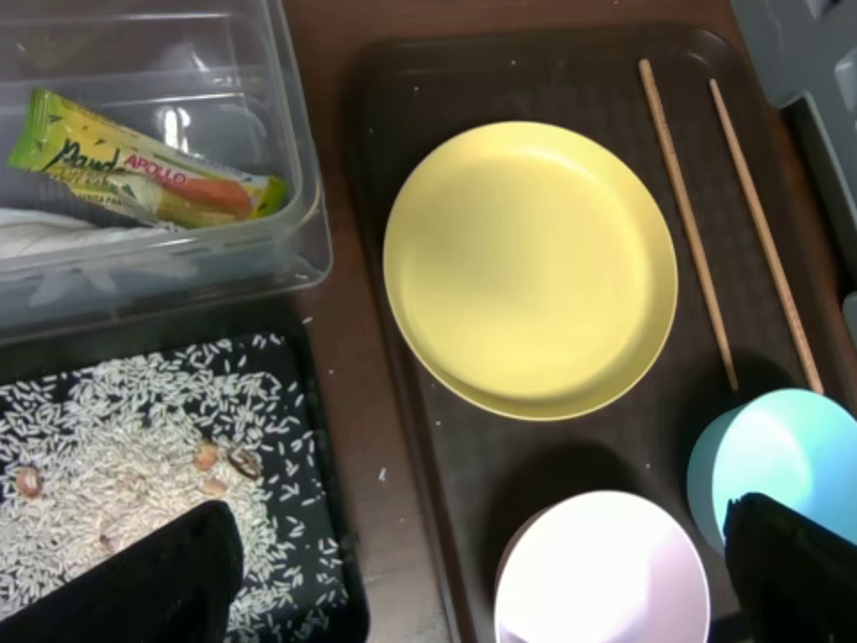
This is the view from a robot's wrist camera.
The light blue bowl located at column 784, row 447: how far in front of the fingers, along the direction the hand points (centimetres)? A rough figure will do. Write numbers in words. Twenty-three centimetres.
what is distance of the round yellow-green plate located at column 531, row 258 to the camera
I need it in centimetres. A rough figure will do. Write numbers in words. Thirty-seven centimetres.
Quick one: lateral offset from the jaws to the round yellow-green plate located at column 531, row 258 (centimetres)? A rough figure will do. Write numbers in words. Three centimetres to the right.
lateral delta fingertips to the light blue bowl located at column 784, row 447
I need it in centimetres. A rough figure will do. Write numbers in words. Twenty centimetres to the right.
